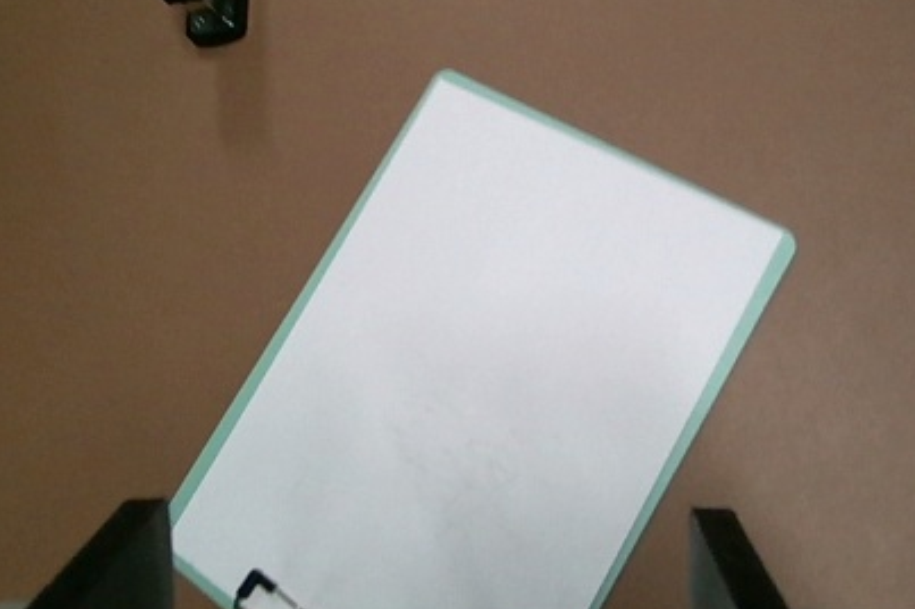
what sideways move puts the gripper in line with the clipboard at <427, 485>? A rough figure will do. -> left by 21 millimetres
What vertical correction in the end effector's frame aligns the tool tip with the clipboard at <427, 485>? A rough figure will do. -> down by 112 millimetres
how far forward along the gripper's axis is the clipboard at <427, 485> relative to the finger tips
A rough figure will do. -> approx. 267 millimetres
